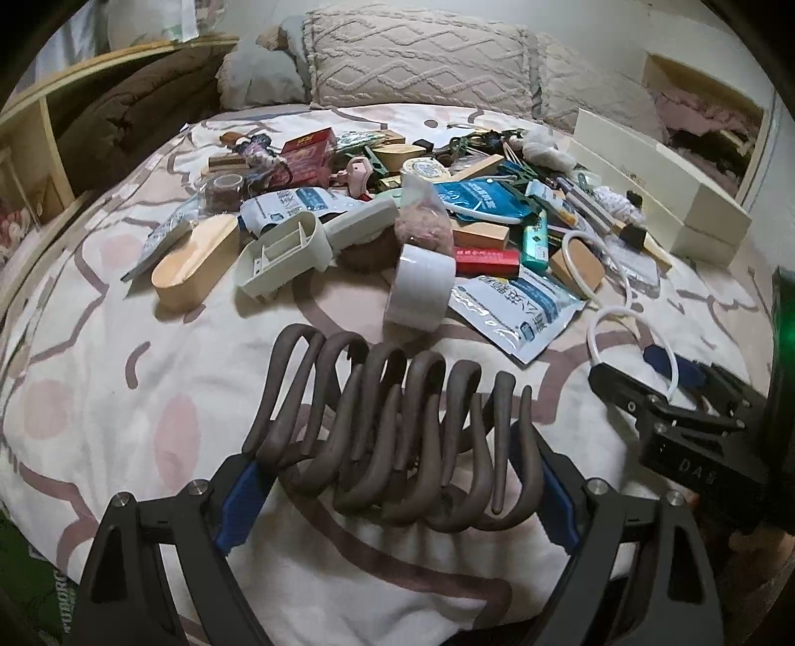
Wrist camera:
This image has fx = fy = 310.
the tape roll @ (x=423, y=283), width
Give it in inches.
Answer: I'd put it at 1.1 inches.
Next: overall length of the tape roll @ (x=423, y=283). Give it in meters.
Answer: Around 0.040 meters, longest side.
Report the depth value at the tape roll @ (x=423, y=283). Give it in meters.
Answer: Close to 0.144 meters.
